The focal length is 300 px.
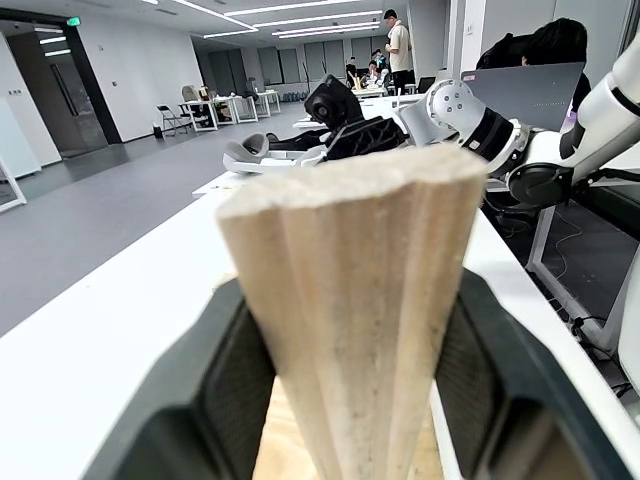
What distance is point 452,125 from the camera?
1.207 ft

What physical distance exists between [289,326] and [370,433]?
0.141ft

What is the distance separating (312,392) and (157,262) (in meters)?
0.528

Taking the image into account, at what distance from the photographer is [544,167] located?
1.149 feet

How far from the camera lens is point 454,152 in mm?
61

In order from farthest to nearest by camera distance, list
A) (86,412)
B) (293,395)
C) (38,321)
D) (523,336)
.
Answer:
(38,321), (86,412), (293,395), (523,336)

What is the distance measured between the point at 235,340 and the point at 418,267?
3.9 centimetres

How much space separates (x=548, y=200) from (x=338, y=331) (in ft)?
1.312

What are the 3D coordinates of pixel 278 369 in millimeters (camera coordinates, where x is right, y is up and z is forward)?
(-15, -29, 76)

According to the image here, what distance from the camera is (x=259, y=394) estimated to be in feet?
0.226

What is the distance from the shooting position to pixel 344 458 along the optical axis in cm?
9.0

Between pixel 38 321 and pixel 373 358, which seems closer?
pixel 373 358

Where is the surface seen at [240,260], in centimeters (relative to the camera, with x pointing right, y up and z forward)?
(-1.9, -0.1, 6.1)

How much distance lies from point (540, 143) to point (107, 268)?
0.653 meters

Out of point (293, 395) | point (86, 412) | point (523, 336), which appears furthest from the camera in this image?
point (86, 412)

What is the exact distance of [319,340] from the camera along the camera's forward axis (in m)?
0.067

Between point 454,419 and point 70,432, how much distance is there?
13.57 inches

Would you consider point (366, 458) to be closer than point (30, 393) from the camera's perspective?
Yes

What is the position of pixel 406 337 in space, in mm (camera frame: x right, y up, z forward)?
(16, -19, 68)

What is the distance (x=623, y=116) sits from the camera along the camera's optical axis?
0.957 feet

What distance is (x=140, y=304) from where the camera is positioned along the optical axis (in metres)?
0.419

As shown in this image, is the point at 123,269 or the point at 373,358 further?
the point at 123,269

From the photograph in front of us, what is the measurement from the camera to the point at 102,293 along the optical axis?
1.452 feet
